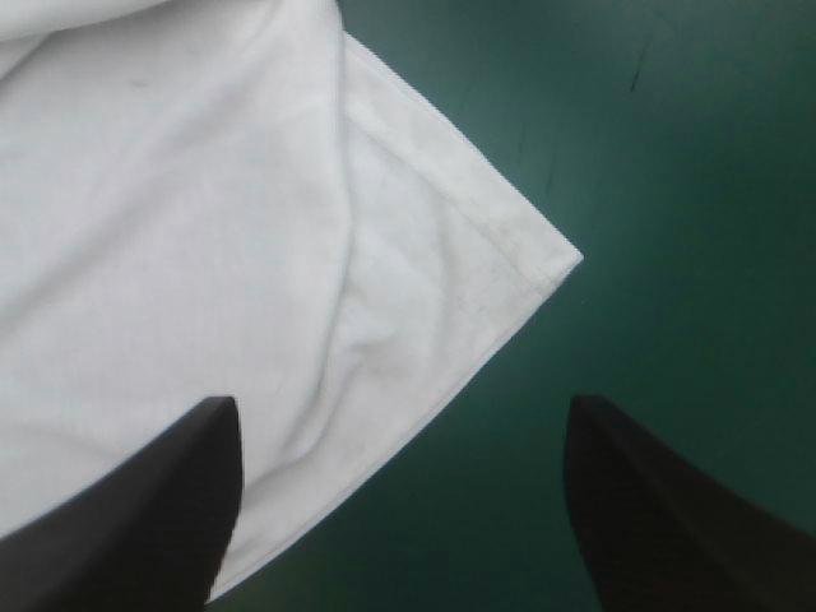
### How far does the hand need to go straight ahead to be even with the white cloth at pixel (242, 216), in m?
approximately 0.138 meters

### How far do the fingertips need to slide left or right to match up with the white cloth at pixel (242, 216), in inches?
left by 2.5 inches

